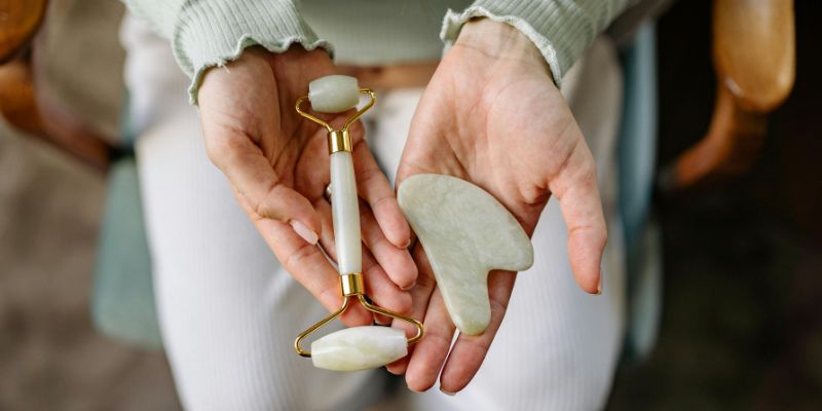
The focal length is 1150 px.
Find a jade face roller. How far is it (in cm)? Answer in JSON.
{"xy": [347, 241], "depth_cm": 54.1}
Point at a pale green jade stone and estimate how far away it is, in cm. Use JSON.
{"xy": [464, 241], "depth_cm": 55.8}
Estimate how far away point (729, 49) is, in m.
0.617
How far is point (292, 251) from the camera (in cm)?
54.6
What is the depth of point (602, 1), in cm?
60.5
